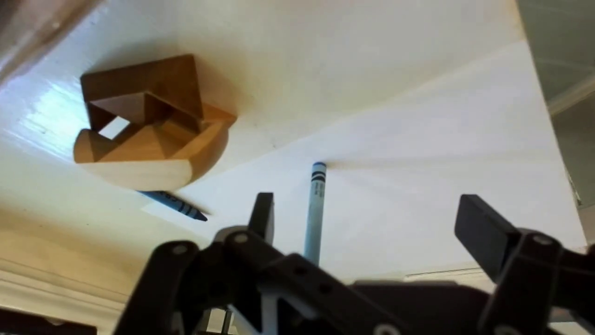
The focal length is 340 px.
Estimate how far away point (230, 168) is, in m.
0.22
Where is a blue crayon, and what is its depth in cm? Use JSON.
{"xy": [187, 207], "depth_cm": 26.8}
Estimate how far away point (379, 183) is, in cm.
21.5
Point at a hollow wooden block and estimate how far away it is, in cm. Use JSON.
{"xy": [166, 148], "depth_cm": 14.7}
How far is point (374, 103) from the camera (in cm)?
16.1
